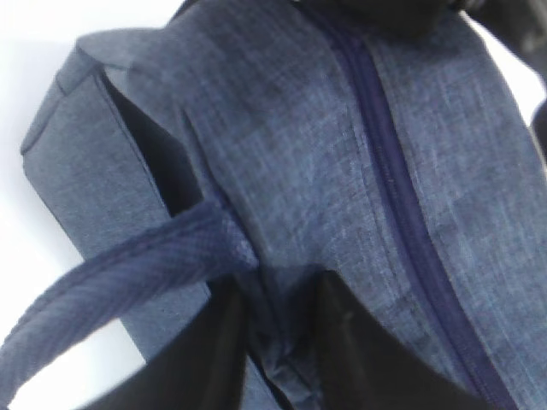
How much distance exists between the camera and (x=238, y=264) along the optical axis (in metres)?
0.102

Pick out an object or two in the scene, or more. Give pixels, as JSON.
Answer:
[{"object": "strap handle", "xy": [128, 273]}]

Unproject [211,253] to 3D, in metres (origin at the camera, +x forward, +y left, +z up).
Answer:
(0.102, 0.015, -0.015)

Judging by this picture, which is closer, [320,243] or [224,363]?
[224,363]

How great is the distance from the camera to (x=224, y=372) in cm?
7.6

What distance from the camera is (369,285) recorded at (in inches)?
4.90

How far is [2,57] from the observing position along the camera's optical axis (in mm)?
214

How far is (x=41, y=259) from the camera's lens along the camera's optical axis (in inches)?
8.85

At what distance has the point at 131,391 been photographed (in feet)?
0.213

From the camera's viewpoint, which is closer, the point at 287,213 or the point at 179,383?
the point at 179,383

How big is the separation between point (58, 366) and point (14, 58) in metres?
0.163

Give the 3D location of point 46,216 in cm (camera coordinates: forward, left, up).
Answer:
(22.5, 12.0, -1.3)

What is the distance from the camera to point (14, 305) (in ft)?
0.715

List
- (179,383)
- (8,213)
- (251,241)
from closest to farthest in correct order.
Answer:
(179,383) < (251,241) < (8,213)

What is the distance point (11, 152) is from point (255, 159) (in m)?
0.174

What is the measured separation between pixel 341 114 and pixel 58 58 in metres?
0.178

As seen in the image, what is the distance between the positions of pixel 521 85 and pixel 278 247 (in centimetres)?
45.7

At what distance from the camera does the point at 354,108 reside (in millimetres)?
120
